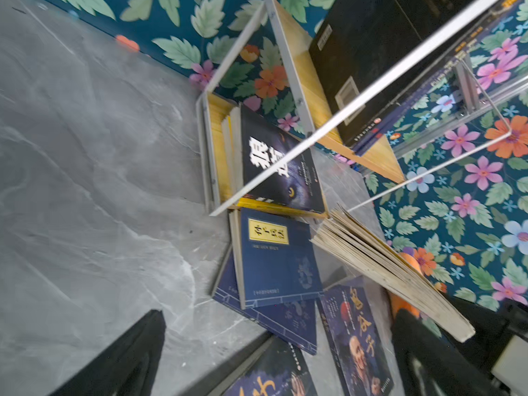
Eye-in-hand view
For lining up with the dark book at (288,319), which lateral direction is correct for the gripper?
A. right
B. left
A

Is the navy book at (274,255) beyond a 520 mm straight-line reach from the fingertips of the gripper?
A. No
B. Yes
A

To reach the navy book at (274,255) in this image, which way should the dark book at (288,319) go vertically?
A. up
B. down
A

